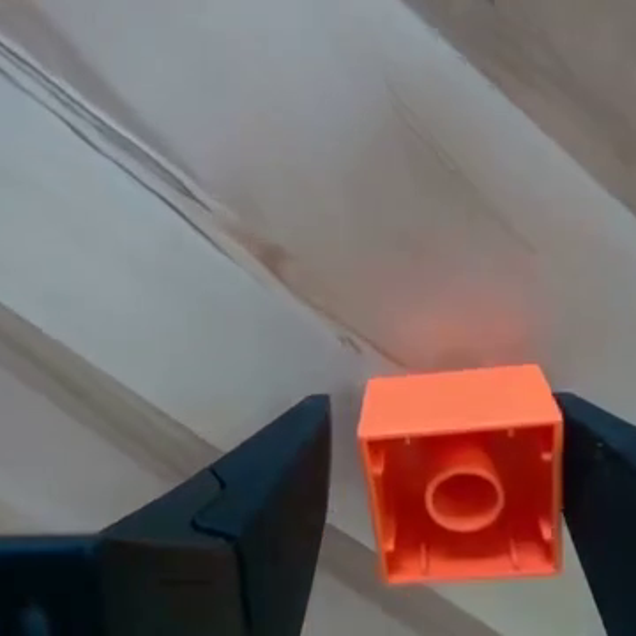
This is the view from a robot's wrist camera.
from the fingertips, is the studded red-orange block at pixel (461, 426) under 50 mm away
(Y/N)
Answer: Y
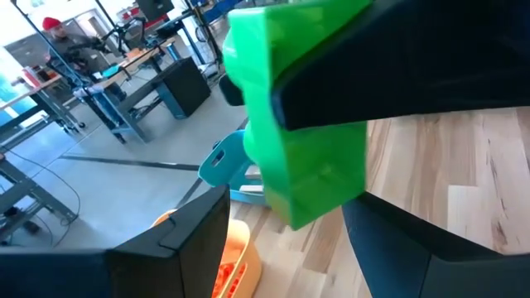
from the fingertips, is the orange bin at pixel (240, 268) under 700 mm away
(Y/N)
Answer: Y
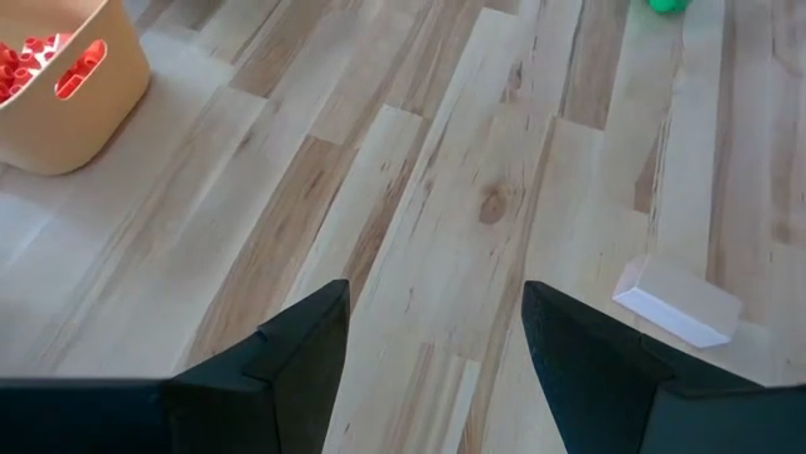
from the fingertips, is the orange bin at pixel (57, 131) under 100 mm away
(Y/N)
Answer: N
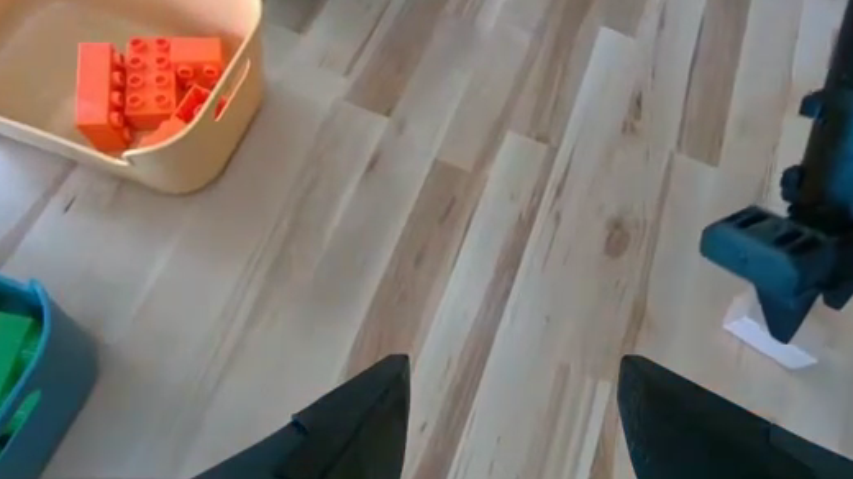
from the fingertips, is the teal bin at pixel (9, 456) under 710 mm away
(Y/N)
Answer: Y
